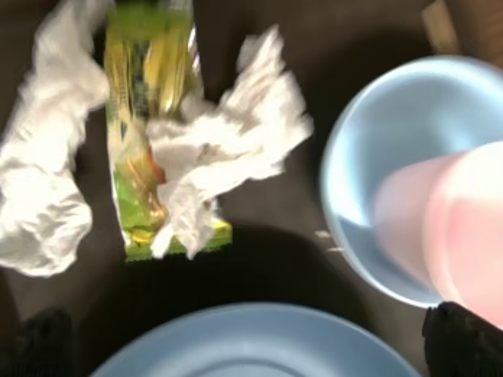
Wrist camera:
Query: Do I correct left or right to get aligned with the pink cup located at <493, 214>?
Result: right
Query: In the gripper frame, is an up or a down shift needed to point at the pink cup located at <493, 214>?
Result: down
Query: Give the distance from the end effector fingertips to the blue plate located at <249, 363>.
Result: ~17.3 cm
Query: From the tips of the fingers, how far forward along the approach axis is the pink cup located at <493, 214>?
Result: ~8.8 cm
